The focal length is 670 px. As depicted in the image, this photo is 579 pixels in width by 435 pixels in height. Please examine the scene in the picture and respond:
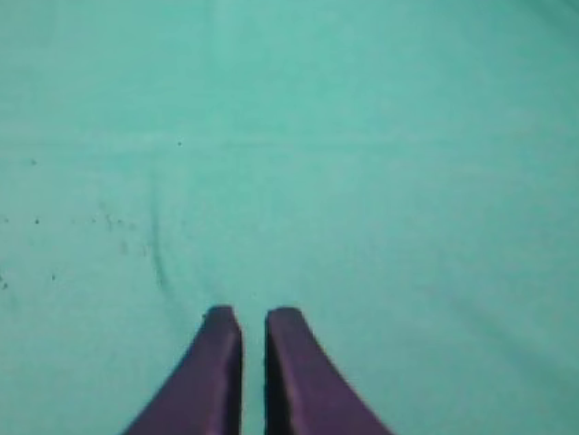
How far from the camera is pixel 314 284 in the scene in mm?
310

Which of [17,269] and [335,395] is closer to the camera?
[335,395]

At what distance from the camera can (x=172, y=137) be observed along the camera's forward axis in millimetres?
398

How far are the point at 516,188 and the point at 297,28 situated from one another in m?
0.22

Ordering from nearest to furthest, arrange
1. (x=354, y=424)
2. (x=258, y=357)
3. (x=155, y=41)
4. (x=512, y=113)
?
(x=354, y=424), (x=258, y=357), (x=512, y=113), (x=155, y=41)

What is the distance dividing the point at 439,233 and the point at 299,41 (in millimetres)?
210

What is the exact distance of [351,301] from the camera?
30.2 centimetres

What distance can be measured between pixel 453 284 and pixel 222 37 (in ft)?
0.90

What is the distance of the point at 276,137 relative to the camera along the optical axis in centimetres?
39.5

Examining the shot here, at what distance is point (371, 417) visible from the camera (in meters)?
0.09

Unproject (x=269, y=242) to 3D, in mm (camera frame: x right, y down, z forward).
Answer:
(-10, 12, 331)

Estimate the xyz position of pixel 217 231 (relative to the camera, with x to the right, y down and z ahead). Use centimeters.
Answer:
(-3.6, 0.7, 33.8)

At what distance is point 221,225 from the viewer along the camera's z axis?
34.0 cm

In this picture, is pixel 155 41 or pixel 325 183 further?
pixel 155 41

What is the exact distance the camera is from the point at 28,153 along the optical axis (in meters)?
0.39

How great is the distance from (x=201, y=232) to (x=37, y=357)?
0.10 meters

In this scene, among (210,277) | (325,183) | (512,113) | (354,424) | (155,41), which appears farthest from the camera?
(155,41)

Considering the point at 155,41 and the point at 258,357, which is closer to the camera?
the point at 258,357

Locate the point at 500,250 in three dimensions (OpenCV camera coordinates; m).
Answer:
(0.097, 0.015, 0.322)

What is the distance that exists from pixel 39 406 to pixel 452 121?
0.27m

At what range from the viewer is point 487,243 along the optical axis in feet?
1.07

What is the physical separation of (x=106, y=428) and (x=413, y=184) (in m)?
0.19

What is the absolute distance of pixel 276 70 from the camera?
0.45 meters
